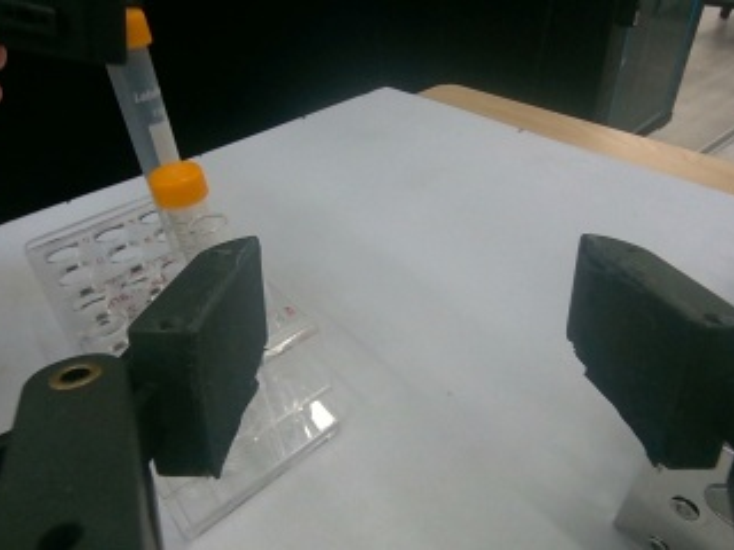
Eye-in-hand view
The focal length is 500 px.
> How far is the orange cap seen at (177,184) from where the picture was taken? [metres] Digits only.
0.191
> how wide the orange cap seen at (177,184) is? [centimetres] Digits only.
2.0
